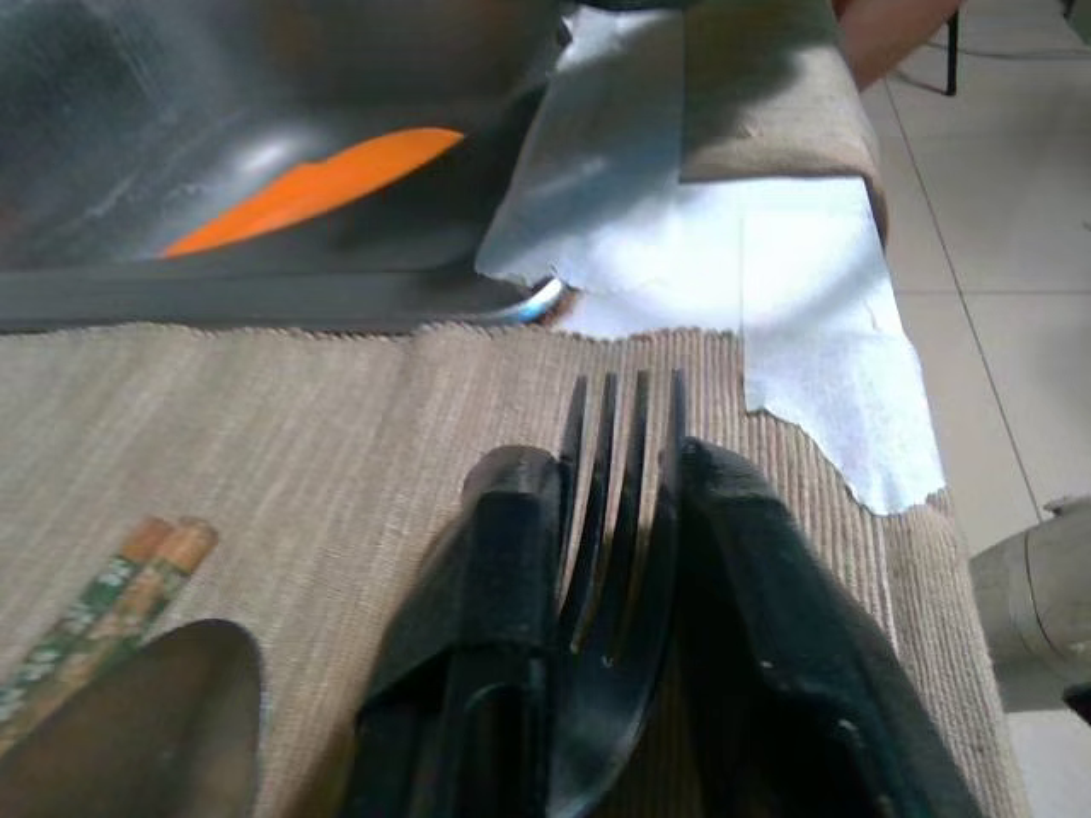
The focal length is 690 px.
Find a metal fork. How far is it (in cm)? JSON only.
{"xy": [616, 629], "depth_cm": 9.3}
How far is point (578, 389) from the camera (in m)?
0.13
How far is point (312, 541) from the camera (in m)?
0.12
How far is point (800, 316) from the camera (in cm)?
14.0
